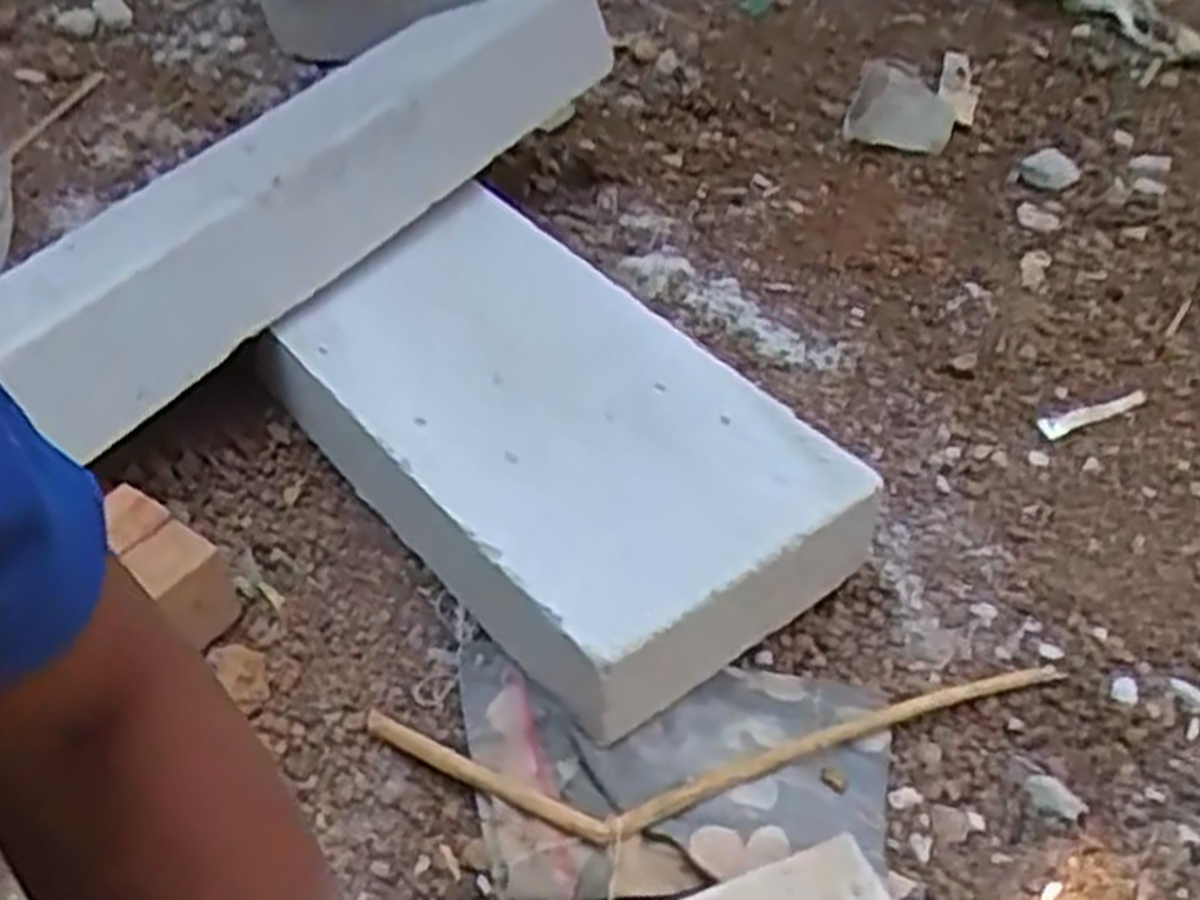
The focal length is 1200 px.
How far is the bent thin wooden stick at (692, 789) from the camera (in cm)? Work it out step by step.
Opposite edges: (363, 724), (1061, 680)
Actual span: about 35.7 cm
Apparent span = sqrt((1061 - 363)^2 + (724 - 680)^2) = 699 px
Distance = focal length * actual span / apparent span = 1200 * 35.7 / 699 = 61.3 cm
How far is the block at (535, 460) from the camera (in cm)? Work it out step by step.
Opposite edges: (390, 239), (760, 642)
Actual span: about 33.1 cm
Apparent span = sqrt((760 - 390)^2 + (642 - 239)^2) = 547 px
Distance = focal length * actual span / apparent span = 1200 * 33.1 / 547 = 72.6 cm
